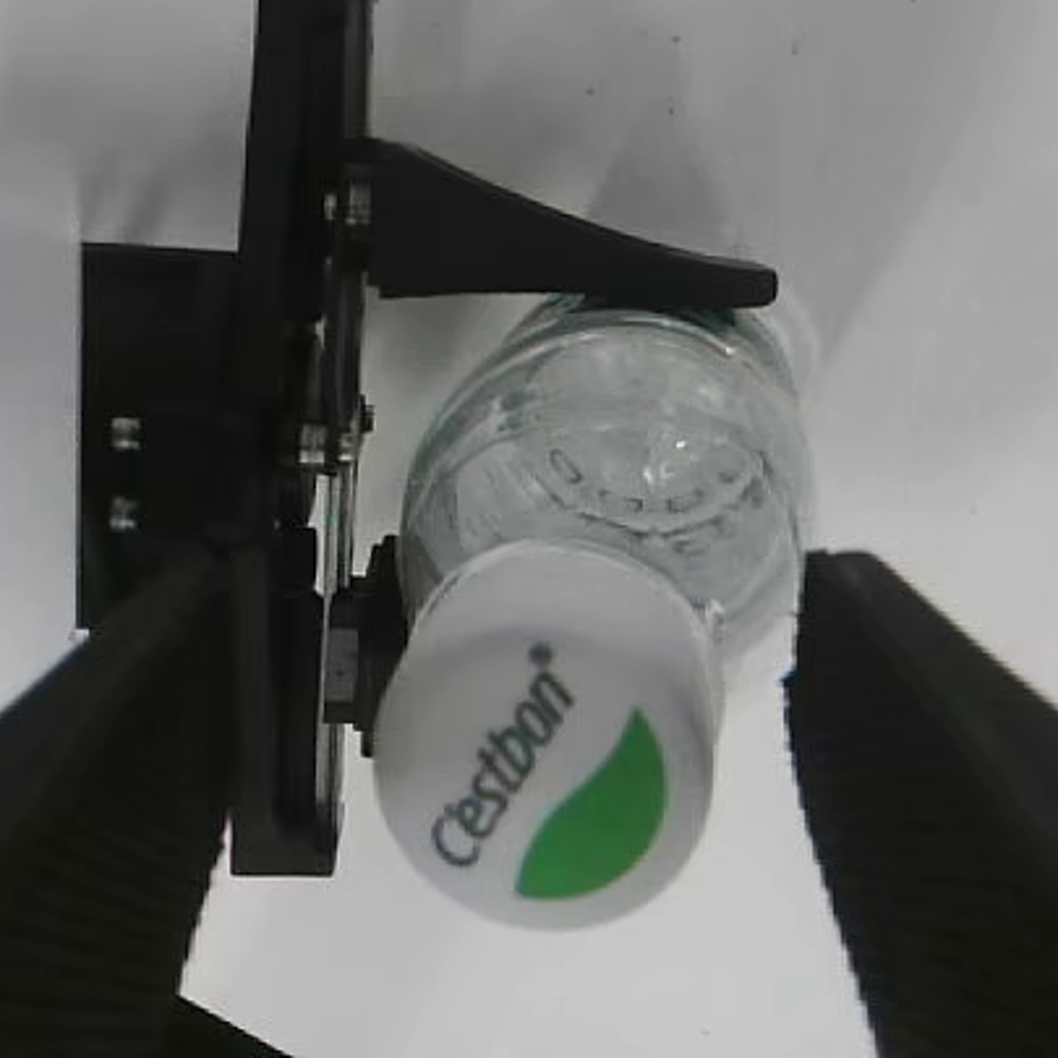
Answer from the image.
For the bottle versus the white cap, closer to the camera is the white cap.
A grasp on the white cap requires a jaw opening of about 30 millimetres.
